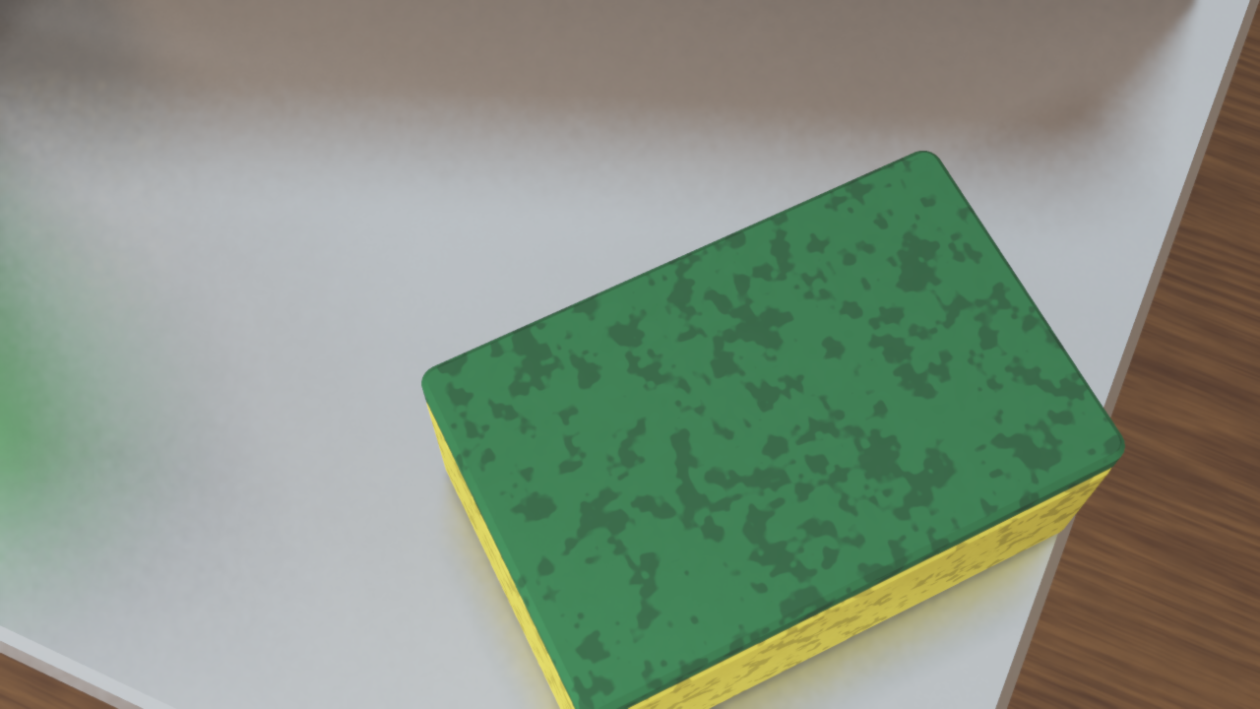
[INFO] the sponge seen at column 768, row 443 z distance from camera: 246 millimeters.
[INFO] viewer distance to the spot at pixel column 956, row 591: 276 millimeters.
[INFO] the sponge seen at column 768, row 443 distance from the spot at pixel column 794, row 346: 16 millimeters.
[INFO] camera depth of the spot at pixel column 556, row 441: 246 millimeters.
[INFO] the spot at pixel column 822, row 581 z distance from camera: 237 millimeters.
[INFO] 3D dist the spot at pixel column 556, row 441 to the spot at pixel column 956, row 591: 76 millimeters.
[INFO] measured depth of the spot at pixel column 794, row 346: 252 millimeters.
[INFO] the spot at pixel column 726, row 351 camera depth: 252 millimeters.
